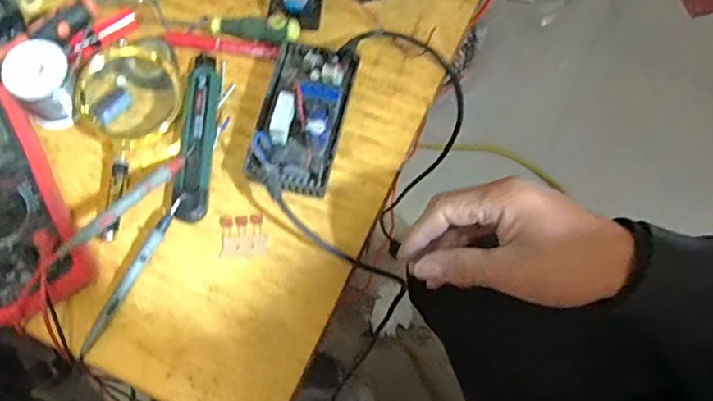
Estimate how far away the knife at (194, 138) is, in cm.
47.5
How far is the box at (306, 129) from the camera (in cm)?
45.6
